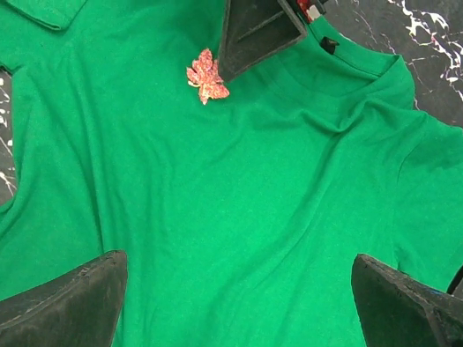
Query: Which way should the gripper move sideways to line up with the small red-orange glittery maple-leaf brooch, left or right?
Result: Left
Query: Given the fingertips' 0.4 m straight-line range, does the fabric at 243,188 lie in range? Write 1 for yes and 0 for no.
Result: 1
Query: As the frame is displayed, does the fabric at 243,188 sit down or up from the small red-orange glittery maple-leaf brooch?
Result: Down
